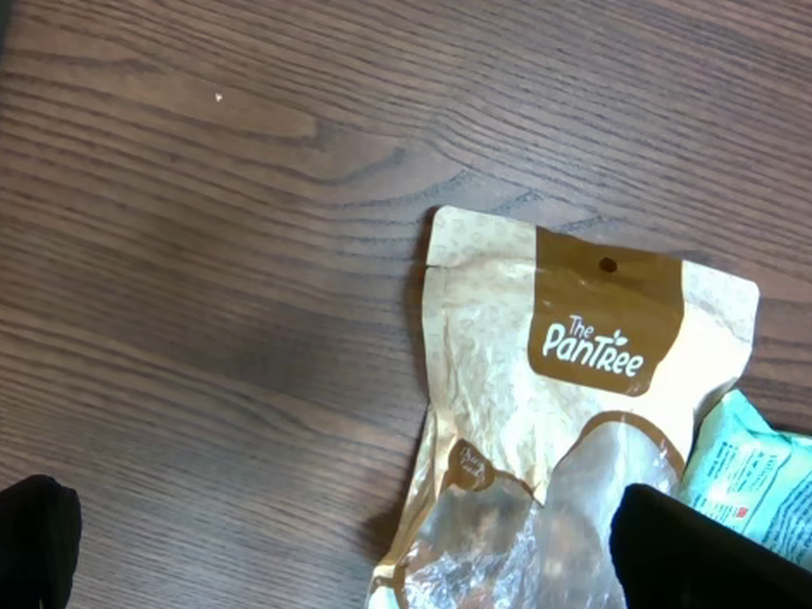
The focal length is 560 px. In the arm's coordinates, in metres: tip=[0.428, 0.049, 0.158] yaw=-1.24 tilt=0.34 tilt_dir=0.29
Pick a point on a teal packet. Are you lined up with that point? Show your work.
Teal packet: at (787, 485)
Spot straight below the gripper: (332, 344)
Error right in the picture ≈ 0.197 m
Error up in the picture ≈ -0.056 m
Picture right, in the arm's axes = (cos(yaw), sin(yaw)) = (cos(-1.24), sin(-1.24)) = (0.325, -0.946)
Picture up, in the arm's axes = (-sin(yaw), cos(yaw)) = (0.946, 0.325)
Move = error right × picture right + error up × picture up = 0.197 × (0.325, -0.946) + (-0.056) × (0.946, 0.325) = (0.011, -0.205) m
New position = tip + move = (0.428, 0.049) + (0.011, -0.205) = (0.439, -0.156) m
Distance to move = √(0.011² + (-0.205)²) = 0.205 m
Lined up (within 0.02 m)? 0.205 ≥ 0.02, so no
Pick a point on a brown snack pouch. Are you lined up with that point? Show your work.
Brown snack pouch: at (587, 335)
Spot straight below the gripper: (332, 344)
Error right in the picture ≈ 0.103 m
Error up in the picture ≈ 0.010 m
Picture right, in the arm's axes = (cos(yaw), sin(yaw)) = (cos(-1.24), sin(-1.24)) = (0.325, -0.946)
Picture up, in the arm's axes = (-sin(yaw), cos(yaw)) = (0.946, 0.325)
Move = error right × picture right + error up × picture up = 0.103 × (0.325, -0.946) + 0.010 × (0.946, 0.325) = (0.043, -0.094) m
New position = tip + move = (0.428, 0.049) + (0.043, -0.094) = (0.471, -0.045) m
Distance to move = √(0.043² + (-0.094)²) = 0.103 m
Lined up (within 0.02 m)? 0.103 ≥ 0.02, so no
